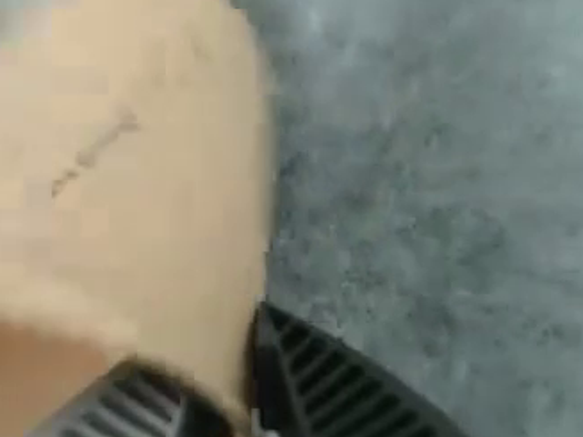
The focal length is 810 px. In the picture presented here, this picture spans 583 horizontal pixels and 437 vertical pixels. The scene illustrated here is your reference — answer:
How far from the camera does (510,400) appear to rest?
0.16m

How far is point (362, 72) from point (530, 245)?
0.05 m

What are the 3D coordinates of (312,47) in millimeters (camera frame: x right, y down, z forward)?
(4, -35, 163)

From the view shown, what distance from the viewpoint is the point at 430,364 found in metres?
0.16

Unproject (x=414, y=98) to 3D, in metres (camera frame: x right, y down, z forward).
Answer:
(0.025, -0.024, 0.163)

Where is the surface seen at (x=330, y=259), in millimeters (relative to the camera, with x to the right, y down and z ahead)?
(8, 8, 163)

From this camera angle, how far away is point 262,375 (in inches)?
4.69

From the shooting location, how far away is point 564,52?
0.538ft

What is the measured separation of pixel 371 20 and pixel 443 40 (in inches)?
0.59

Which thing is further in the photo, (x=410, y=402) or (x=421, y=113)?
(x=421, y=113)

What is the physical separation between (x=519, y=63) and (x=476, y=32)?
0.01 m

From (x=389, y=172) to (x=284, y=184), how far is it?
21mm

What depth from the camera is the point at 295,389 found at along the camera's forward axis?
0.348ft

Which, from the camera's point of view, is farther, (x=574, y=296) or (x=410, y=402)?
(x=574, y=296)

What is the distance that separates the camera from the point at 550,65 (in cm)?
16.4

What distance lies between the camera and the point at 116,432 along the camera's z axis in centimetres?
9.8

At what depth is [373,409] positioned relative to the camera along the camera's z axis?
0.10 m

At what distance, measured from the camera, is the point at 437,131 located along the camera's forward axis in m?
0.16

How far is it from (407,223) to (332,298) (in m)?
0.02

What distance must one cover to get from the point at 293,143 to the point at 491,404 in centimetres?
6.5

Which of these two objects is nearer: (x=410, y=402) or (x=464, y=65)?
(x=410, y=402)
